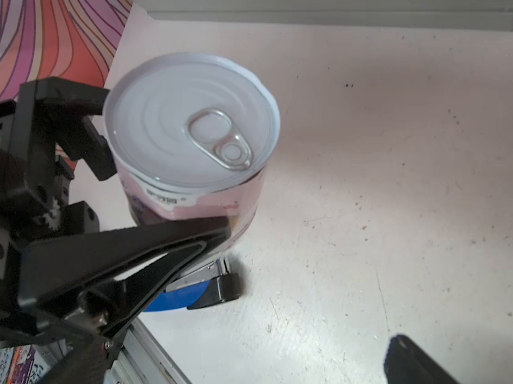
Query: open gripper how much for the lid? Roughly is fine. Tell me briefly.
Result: The real-world width of the lid is close to 7 cm.
